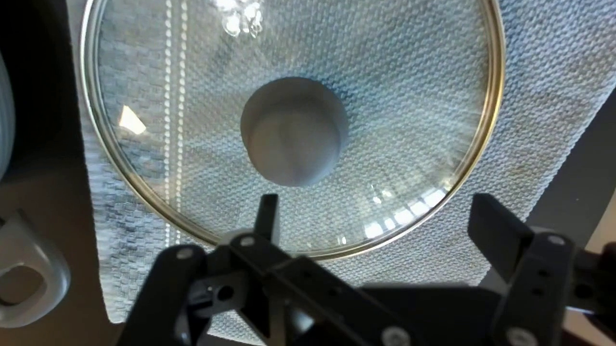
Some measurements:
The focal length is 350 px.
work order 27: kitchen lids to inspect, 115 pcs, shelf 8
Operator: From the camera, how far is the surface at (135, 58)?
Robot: Approx. 216 mm
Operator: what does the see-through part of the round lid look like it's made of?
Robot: it looks like clear glass.
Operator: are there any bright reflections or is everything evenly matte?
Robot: yes, a few bright glare spots
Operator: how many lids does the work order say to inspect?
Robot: 115 pcs
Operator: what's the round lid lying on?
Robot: a grey woven cloth
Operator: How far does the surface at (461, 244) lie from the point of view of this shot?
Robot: Approx. 304 mm
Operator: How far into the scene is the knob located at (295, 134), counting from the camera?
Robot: Approx. 186 mm
